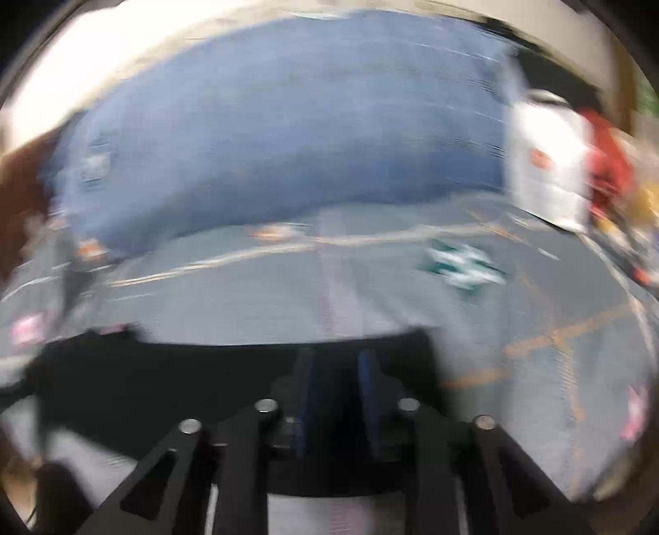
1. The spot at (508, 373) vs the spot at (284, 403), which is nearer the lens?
spot at (284, 403)
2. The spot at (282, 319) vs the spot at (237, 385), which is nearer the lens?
spot at (237, 385)
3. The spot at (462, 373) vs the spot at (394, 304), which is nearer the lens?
spot at (462, 373)
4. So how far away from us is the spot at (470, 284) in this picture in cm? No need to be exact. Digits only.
26
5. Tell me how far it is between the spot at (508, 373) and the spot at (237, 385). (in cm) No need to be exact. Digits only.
24
